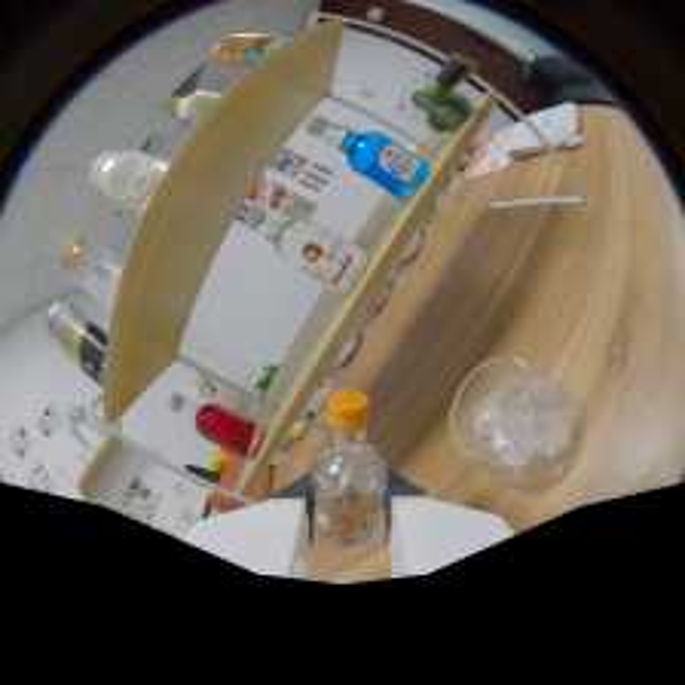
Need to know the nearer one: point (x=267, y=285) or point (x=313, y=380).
point (x=313, y=380)
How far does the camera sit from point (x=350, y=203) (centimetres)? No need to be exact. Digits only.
180
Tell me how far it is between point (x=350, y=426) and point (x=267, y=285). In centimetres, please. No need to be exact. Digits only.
200
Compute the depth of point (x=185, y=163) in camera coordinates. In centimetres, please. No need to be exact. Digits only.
13
